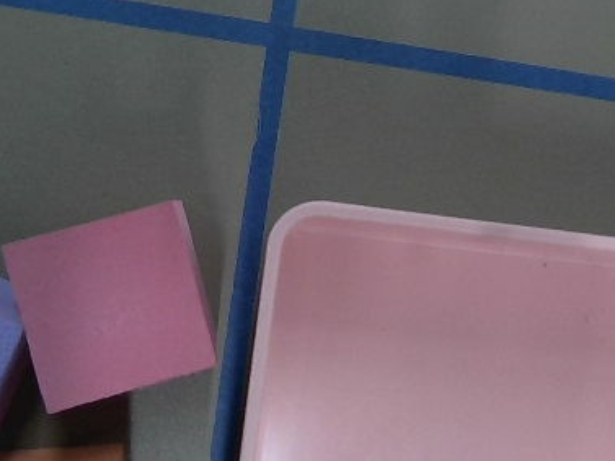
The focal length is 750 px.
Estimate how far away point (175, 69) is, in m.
0.313
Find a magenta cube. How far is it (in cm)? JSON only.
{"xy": [110, 295], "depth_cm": 25.7}
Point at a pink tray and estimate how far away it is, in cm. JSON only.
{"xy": [511, 424], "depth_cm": 33.2}
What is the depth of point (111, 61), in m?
0.310
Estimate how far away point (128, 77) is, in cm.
31.1
